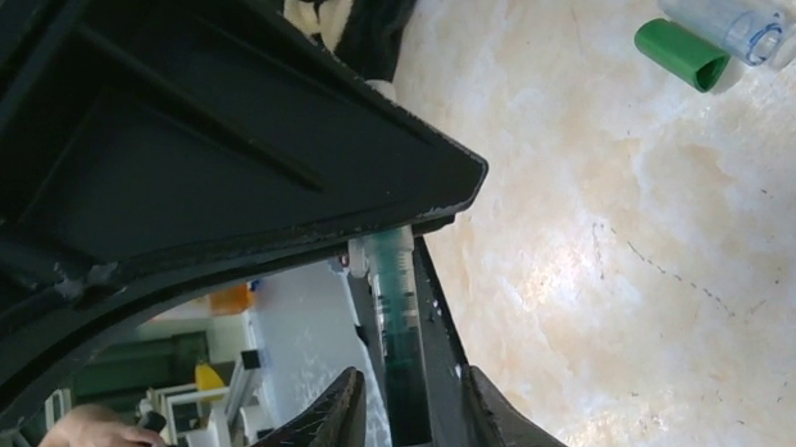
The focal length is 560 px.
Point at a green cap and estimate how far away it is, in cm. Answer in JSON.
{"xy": [674, 51], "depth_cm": 17.4}
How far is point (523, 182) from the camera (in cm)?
26.2
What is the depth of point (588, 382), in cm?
24.0
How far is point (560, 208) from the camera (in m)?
0.242
